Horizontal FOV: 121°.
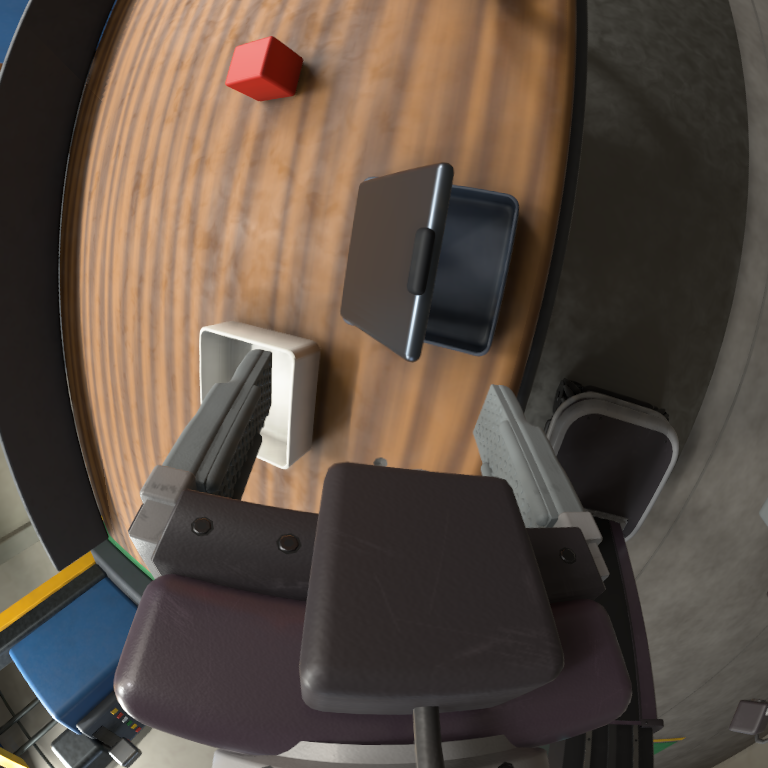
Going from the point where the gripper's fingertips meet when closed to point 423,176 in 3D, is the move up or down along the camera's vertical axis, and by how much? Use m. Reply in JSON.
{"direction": "up", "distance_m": 0.120}

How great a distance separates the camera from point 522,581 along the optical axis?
0.132 feet

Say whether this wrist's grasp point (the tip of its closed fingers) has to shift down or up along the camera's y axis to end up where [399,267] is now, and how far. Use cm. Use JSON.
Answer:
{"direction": "up", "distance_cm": 7.3}

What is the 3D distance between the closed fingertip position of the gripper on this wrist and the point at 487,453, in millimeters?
53

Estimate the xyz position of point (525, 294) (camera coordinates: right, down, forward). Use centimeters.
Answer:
(11.8, -7.5, 28.1)

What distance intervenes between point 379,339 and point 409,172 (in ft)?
0.35

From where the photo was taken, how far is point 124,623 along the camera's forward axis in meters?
2.41

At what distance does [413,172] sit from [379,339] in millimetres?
107

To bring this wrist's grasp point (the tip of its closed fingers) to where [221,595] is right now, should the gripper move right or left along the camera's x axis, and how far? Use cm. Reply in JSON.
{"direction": "left", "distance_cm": 2.6}

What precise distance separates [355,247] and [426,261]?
4.32 inches

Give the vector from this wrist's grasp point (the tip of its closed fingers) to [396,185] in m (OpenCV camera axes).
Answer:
(0.010, -0.130, 0.048)

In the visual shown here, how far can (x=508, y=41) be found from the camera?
8.22 inches

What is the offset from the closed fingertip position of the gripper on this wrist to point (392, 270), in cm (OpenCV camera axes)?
(0.7, -7.4, 5.6)

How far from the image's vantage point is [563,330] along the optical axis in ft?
3.35

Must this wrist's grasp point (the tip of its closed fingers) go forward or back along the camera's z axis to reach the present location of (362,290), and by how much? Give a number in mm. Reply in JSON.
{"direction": "forward", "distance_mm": 96}

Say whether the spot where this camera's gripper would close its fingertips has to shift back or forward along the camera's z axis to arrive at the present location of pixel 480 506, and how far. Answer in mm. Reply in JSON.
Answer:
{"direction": "back", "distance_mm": 107}

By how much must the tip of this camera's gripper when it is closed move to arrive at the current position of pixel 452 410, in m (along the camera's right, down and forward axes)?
(0.065, 0.020, 0.173)

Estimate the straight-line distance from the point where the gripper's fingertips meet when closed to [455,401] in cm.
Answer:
18.3

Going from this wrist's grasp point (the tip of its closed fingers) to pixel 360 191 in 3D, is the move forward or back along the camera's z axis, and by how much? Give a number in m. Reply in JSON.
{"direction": "forward", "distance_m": 0.098}

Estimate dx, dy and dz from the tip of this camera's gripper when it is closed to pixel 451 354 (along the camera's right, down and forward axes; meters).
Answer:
(0.062, -0.031, 0.159)
